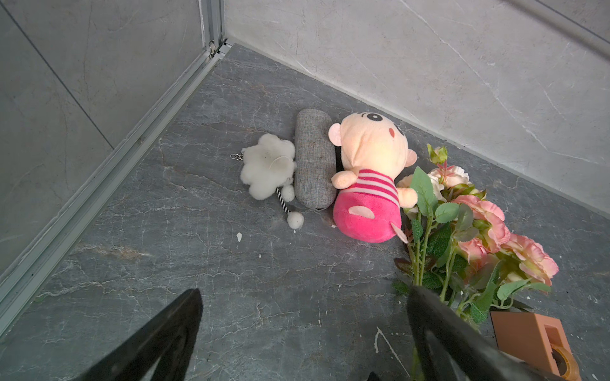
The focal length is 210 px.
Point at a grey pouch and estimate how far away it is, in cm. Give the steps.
Location: (314, 158)
Endpoints: (295, 159), (335, 158)
Span in the image = sqrt((335 - 295)^2 + (159 - 158)^2) = 40 px
Physical span: about 6.0 cm
Distance = focal length * physical span / span in the image = 210 * 6.0 / 40 = 31.5 cm
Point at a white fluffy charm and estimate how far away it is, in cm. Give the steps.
Location: (267, 165)
Endpoints: (246, 184), (293, 179)
Span in the image = sqrt((293 - 246)^2 + (184 - 179)^2) = 47 px
Physical span: about 6.2 cm
Distance = focal length * physical span / span in the image = 210 * 6.2 / 47 = 27.7 cm
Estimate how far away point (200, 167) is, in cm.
29.2
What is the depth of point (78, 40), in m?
0.216
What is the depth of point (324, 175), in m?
0.298
